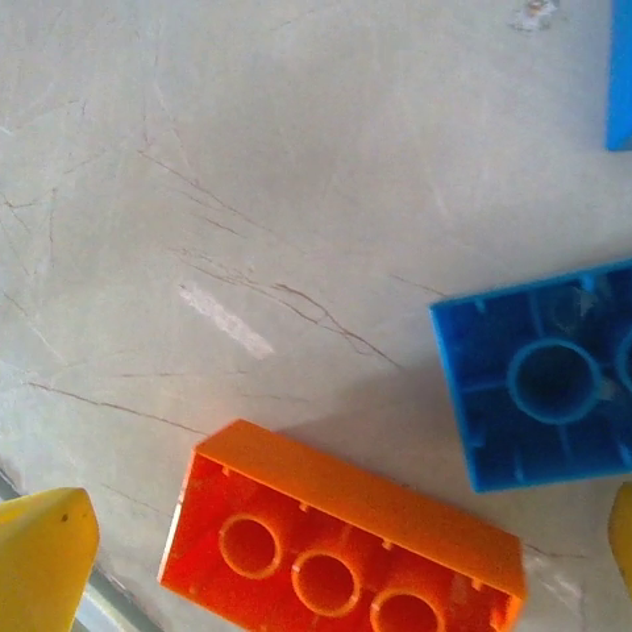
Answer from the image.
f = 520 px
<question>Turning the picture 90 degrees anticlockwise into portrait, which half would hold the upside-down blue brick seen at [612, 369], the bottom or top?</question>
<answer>top</answer>
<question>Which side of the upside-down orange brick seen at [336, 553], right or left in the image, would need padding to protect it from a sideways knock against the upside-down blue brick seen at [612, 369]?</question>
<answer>right</answer>
